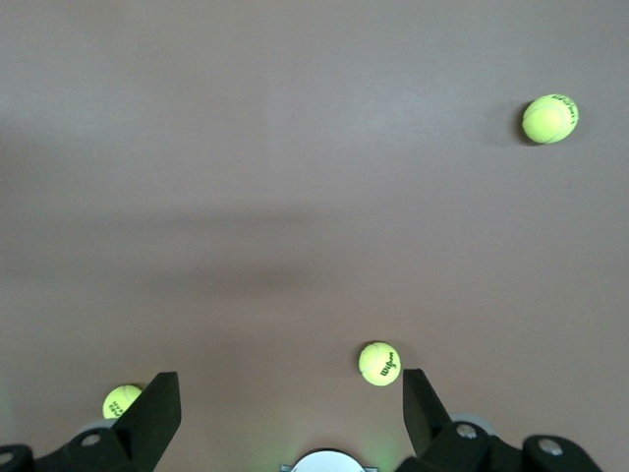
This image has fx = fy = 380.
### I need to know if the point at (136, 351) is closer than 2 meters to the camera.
Yes

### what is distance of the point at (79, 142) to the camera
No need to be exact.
61 centimeters

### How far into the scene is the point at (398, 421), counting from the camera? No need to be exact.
70 centimeters

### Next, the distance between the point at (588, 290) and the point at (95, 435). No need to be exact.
73 centimeters

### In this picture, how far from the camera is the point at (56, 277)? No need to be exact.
67 centimeters

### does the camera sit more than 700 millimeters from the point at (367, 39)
No

